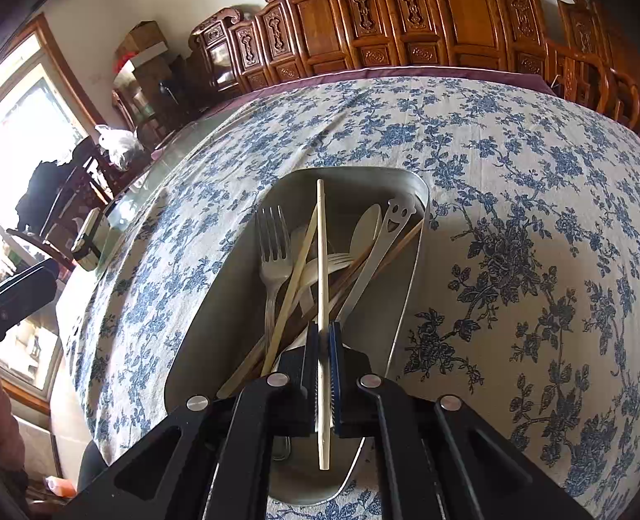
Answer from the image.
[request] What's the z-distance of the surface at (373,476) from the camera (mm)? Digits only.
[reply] 108
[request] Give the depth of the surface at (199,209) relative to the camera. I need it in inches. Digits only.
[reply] 13.3
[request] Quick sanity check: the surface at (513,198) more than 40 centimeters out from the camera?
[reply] No.
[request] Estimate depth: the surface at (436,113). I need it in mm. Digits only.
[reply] 303
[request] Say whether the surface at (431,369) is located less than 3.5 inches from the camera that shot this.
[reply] No.
